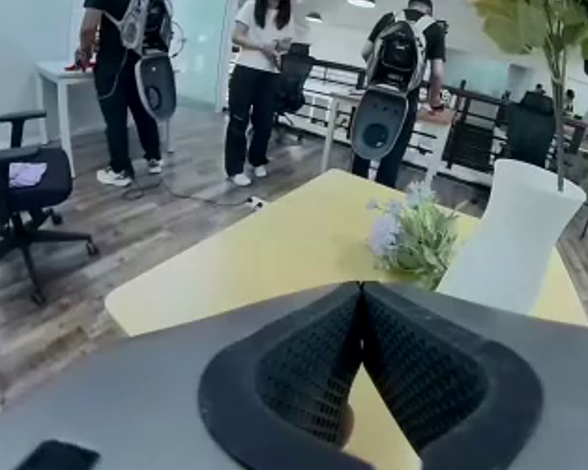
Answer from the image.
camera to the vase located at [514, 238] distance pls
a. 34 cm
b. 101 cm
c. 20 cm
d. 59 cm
c. 20 cm
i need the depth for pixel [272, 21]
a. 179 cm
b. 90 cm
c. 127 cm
a. 179 cm
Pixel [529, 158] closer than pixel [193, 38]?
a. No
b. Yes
b. Yes
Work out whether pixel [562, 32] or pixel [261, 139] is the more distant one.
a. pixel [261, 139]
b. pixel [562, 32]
a. pixel [261, 139]
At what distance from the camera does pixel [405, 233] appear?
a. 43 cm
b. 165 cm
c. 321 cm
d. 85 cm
a. 43 cm
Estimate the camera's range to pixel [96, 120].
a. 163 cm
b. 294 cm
b. 294 cm
